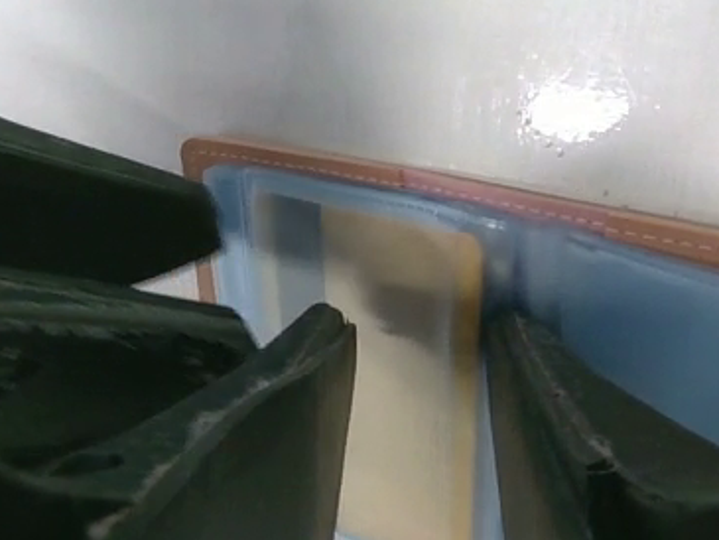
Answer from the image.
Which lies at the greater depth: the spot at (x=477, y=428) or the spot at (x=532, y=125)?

The spot at (x=477, y=428)

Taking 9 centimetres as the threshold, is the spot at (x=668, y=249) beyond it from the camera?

Yes

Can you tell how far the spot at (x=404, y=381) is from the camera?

Roughly 16.7 centimetres

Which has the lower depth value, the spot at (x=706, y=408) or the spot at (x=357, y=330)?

The spot at (x=706, y=408)

